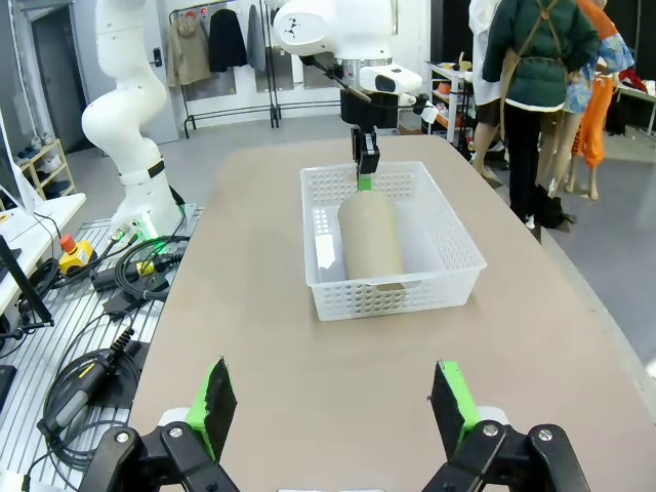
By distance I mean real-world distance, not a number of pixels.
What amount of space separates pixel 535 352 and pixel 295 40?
512 millimetres

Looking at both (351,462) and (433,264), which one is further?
(433,264)

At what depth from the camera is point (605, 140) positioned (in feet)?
11.09

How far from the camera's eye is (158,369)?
1.326 feet

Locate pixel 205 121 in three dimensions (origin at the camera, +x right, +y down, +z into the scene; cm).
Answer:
(-139.9, -156.5, 387.6)

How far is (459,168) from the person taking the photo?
787mm

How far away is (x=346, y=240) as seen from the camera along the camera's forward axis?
0.49 metres

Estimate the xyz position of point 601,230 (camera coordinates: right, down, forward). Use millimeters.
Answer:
(1799, -195, 2003)

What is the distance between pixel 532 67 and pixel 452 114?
1.32 meters

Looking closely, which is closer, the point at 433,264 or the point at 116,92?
the point at 433,264

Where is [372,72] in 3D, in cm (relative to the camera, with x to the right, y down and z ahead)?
(6.0, -25.7, 46.6)

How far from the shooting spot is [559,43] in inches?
52.23

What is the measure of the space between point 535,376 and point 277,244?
1.381ft

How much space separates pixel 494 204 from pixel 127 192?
2.664 ft

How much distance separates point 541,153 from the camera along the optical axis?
6.487ft

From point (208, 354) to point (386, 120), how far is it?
402 mm

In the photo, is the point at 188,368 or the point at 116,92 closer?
the point at 188,368

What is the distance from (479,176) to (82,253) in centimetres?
93.7

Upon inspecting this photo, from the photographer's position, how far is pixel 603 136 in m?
3.48

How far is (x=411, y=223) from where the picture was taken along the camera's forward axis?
618 mm

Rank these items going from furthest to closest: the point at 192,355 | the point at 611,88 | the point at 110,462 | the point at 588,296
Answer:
the point at 611,88
the point at 588,296
the point at 192,355
the point at 110,462

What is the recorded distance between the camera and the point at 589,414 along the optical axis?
31.2 cm

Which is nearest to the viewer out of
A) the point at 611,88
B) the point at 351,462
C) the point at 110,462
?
the point at 110,462
